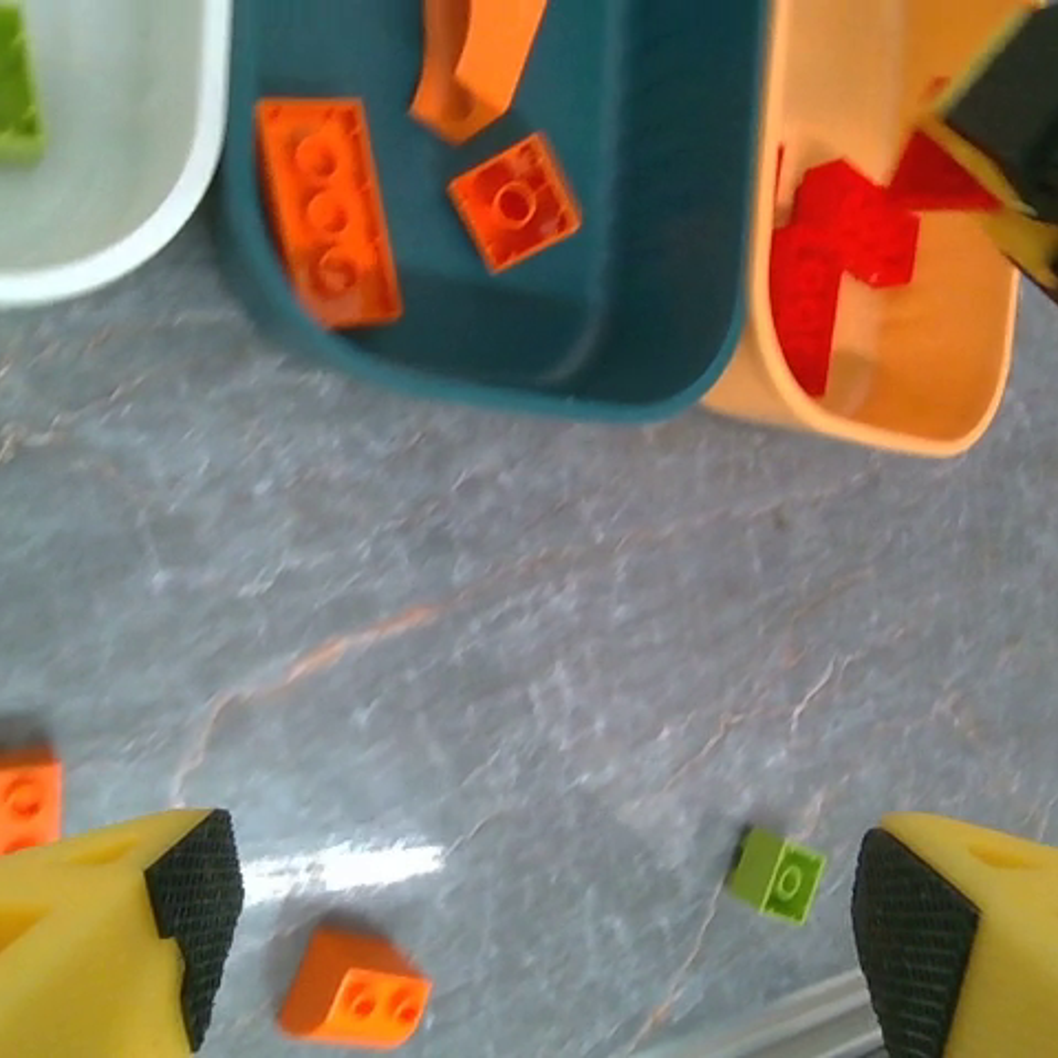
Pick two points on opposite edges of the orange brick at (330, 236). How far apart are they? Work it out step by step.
Physical span ≈ 6.5 cm
Edge pixels: (304, 101), (349, 328)
Span in pixels = √((349 − 304)² + (328 − 101)²) = 231 px
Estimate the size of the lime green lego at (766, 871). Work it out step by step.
Physical span ≈ 3.9 cm
Edge pixels: (738, 860), (817, 893)
Span in pixels = √((817 − 738)² + (893 − 860)²) = 86 px
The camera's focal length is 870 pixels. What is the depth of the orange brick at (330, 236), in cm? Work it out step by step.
Distance = focal length × physical span / span in pixels = 870 × 6.5 / 231 = 24.5 cm
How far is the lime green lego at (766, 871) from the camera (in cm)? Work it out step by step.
Distance = focal length × physical span / span in pixels = 870 × 3.9 / 86 = 39.5 cm
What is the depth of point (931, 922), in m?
0.078
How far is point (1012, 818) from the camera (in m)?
0.523
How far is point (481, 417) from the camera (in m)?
0.303
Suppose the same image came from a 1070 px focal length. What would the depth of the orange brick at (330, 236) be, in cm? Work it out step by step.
Distance = focal length × physical span / span in pixels = 1070 × 6.5 / 231 = 30.1 cm
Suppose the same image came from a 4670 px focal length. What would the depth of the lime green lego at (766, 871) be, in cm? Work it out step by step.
Distance = focal length × physical span / span in pixels = 4670 × 3.9 / 86 = 211.8 cm
